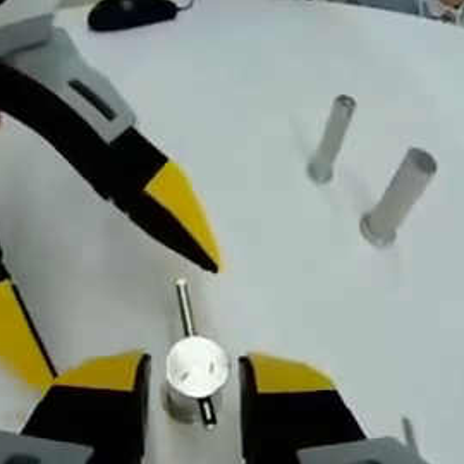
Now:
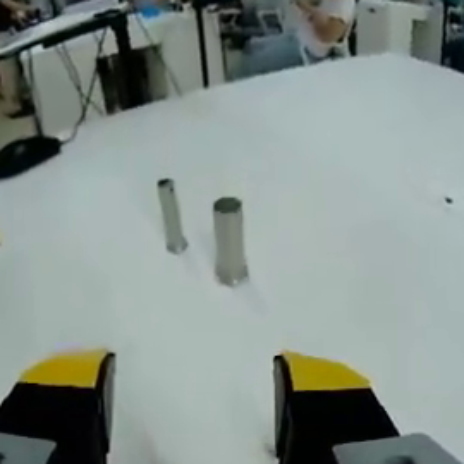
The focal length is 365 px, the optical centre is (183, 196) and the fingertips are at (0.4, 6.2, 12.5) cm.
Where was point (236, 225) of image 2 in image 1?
[420, 186]
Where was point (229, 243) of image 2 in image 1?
[399, 199]
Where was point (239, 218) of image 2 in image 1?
[428, 180]
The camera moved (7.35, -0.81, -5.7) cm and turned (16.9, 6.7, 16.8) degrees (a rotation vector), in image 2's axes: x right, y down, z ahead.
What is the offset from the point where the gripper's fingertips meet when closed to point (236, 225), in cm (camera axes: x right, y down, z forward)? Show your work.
Same point in image 1: (420, 186)
Lens distortion: too large to triangulate
Depth by eye ≈ 23.7 cm
Right of the camera = (x - centre x) × depth / focal length = (236 - 183) × 23.7 / 365 = 3.4 cm
Down from the camera = (y - centre y) × depth / focal length = (225 - 196) × 23.7 / 365 = 1.9 cm
From the fingertips = (right, down, depth) - fingertips = (3.4, 1.9, 23.7) - (0.4, 6.2, 12.5) = (3.0, -4.3, 11.2) cm
Between the fingers? no
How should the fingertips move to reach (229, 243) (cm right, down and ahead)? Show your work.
Same point in image 1: (399, 199)
Lens distortion: too large to triangulate
Depth by eye ≈ 24.4 cm
Right of the camera = (x - centre x) × depth / focal length = (229 - 183) × 24.4 / 365 = 3.1 cm
Down from the camera = (y - centre y) × depth / focal length = (243 - 196) × 24.4 / 365 = 3.1 cm
From the fingertips = (right, down, depth) - fingertips = (3.1, 3.1, 24.4) - (0.4, 6.2, 12.5) = (2.7, -3.1, 11.9) cm
Between the fingers? no
